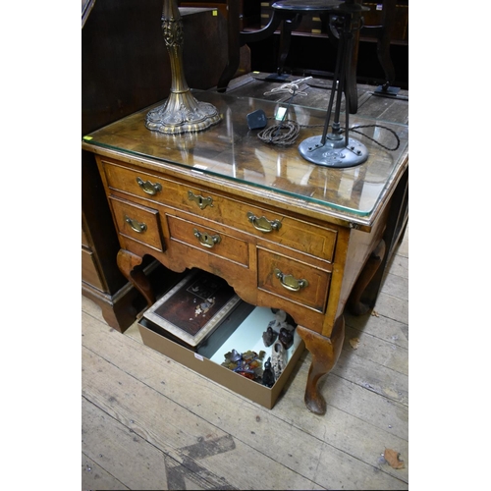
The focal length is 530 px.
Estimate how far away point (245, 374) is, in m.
1.475
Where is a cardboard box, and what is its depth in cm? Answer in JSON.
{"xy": [237, 343], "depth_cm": 160.5}
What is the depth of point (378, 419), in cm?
145.2
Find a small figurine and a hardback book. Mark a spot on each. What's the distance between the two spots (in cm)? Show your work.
Small figurine: at (278, 358), depth ≈ 151.5 cm
Hardback book: at (194, 309), depth ≈ 159.2 cm
Difference in the image plane ≈ 27.8 cm
Depth difference = 159.2 - 151.5 = 7.7 cm
Straight-line distance = √(difference in the image plane² + depth difference²) = √(27.8² + 7.7²) = 28.8 cm
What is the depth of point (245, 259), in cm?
127.7
